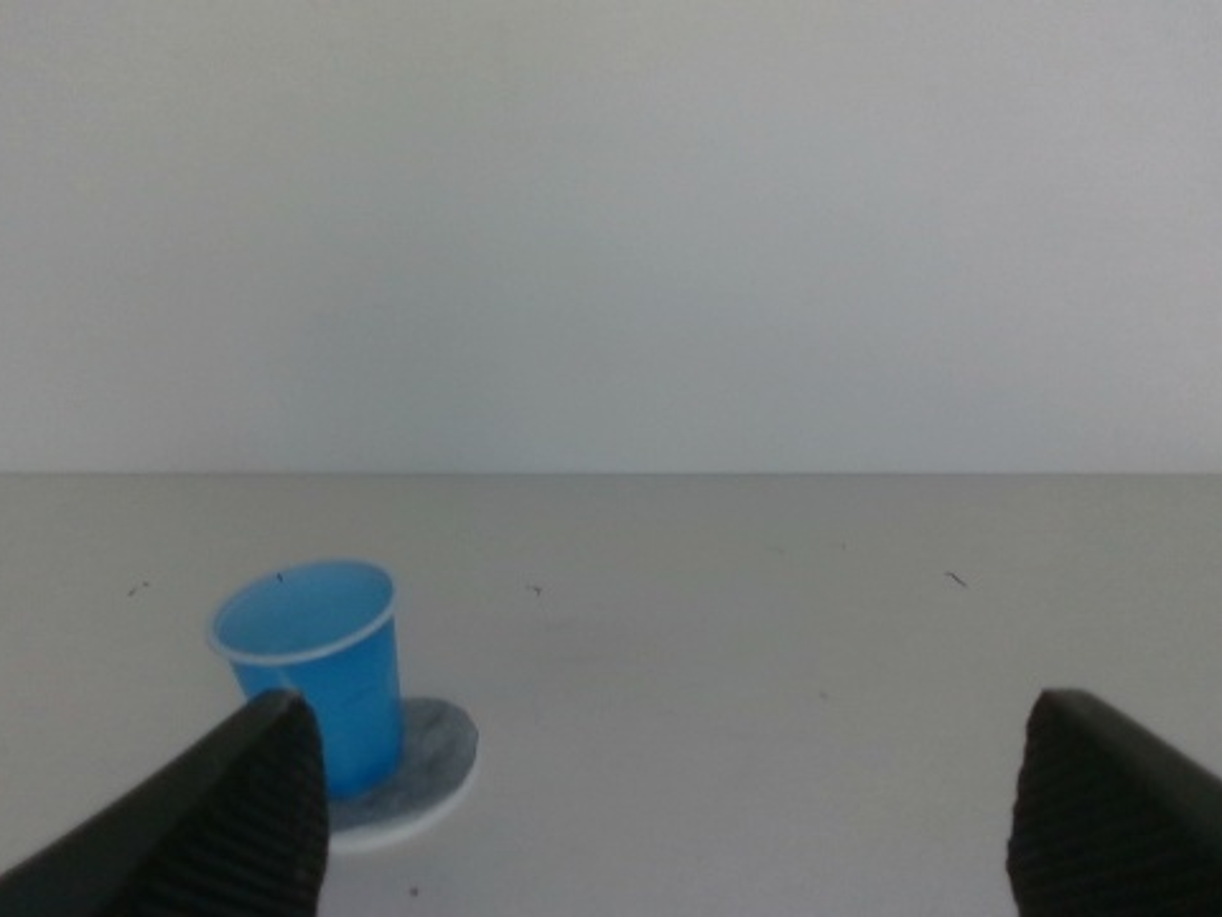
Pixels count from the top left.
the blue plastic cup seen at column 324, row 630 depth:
17.3 inches
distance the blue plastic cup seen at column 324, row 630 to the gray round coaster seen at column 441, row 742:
3.1 inches
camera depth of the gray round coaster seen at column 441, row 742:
19.0 inches
